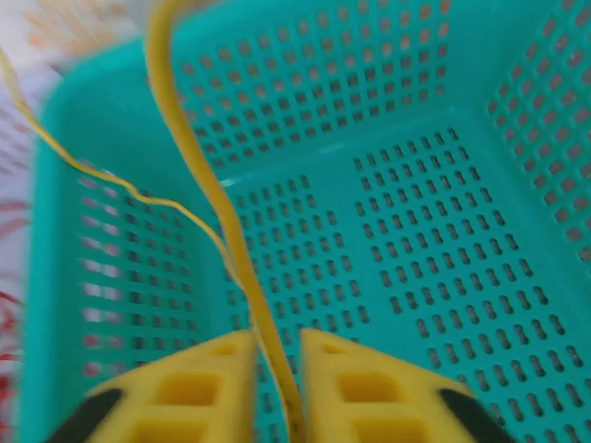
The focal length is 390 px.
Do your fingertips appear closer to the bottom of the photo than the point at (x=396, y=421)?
No
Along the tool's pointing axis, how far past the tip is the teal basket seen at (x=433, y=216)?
132mm
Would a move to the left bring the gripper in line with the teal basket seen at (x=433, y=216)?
No
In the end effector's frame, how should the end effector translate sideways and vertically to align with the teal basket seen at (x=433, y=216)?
Right: 90mm / down: 34mm
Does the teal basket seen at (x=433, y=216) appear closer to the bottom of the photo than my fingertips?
No
